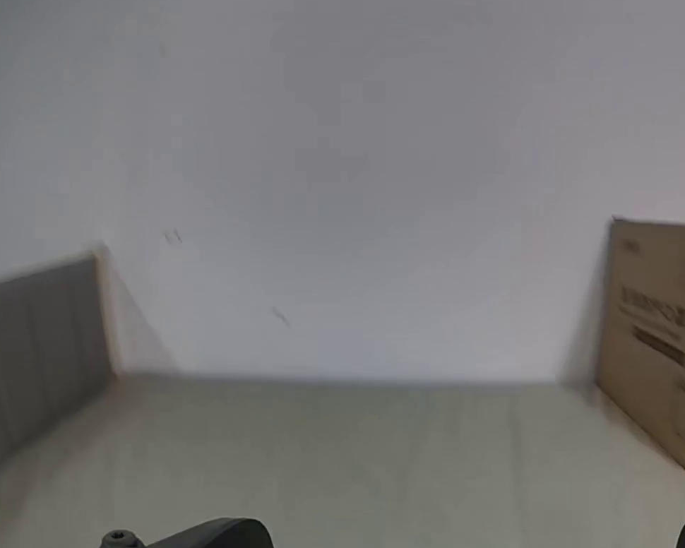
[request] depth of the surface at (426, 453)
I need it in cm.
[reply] Estimated at 70.6 cm.
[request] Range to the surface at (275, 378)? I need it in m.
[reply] Estimated at 1.129 m.
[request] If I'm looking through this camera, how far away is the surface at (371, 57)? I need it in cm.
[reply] 99.6 cm.
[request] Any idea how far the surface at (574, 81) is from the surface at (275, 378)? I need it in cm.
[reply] Somewhere around 118.9 cm.
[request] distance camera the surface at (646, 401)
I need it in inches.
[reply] Its depth is about 27.7 in.
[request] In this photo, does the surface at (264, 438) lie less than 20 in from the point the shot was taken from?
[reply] No
